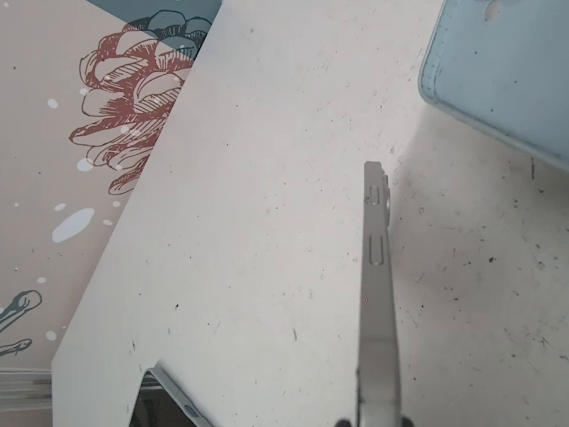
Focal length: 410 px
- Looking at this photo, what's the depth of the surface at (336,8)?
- 35.3 centimetres
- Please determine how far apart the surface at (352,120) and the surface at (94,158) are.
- 45.2 centimetres
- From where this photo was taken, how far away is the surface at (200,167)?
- 49.4 centimetres
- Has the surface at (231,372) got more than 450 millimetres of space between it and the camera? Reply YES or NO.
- NO
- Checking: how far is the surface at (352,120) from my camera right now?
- 30.1 centimetres
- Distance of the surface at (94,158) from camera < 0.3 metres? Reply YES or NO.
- NO
